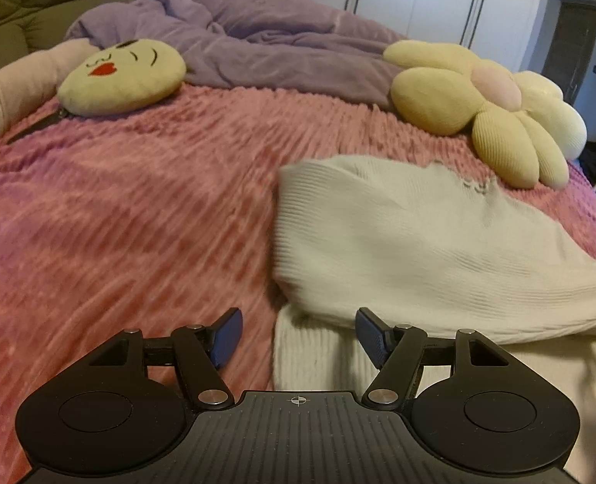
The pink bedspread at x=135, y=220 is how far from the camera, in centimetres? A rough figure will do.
21 centimetres
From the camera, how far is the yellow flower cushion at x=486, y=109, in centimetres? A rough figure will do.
42 centimetres
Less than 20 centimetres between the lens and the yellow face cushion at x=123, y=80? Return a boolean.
False
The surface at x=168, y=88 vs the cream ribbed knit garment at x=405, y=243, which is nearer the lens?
The cream ribbed knit garment at x=405, y=243
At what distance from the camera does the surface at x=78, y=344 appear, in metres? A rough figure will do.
0.14 metres
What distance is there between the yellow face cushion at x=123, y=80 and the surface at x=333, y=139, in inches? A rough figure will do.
13 inches
